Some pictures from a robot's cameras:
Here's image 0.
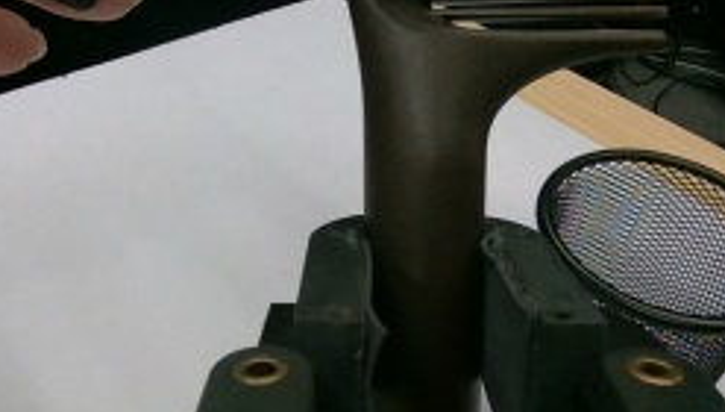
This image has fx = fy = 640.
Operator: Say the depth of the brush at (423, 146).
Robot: 3.1 in.
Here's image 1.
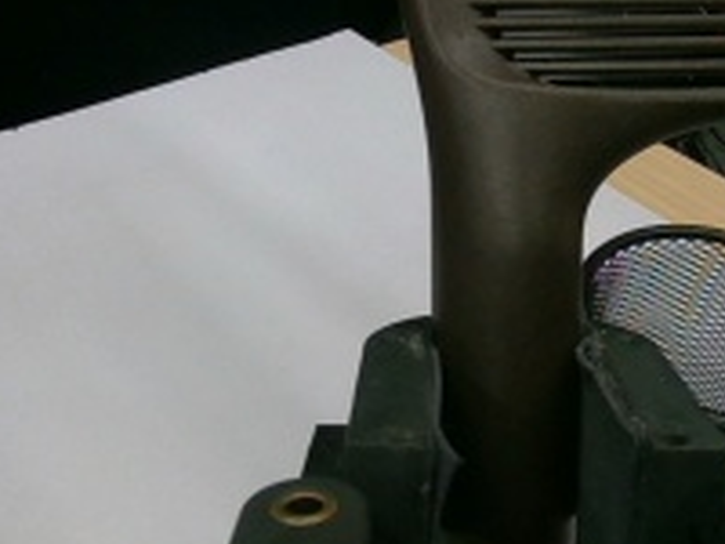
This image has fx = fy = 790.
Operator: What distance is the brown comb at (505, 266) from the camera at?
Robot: 3.1 in from the camera.
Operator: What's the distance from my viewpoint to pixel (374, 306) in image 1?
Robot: Somewhere near 14.7 in.
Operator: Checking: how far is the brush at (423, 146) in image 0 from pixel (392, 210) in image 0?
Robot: Approximately 0.4 in.
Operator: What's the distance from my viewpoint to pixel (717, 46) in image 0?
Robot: About 70.2 in from the camera.
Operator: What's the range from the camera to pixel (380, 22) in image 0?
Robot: I'd estimate 3.1 in.
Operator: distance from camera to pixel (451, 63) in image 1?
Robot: Somewhere near 3.2 in.
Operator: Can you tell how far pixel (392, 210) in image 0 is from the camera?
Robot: 3.2 in from the camera.
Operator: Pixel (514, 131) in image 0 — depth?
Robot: I'd say 17.0 in.
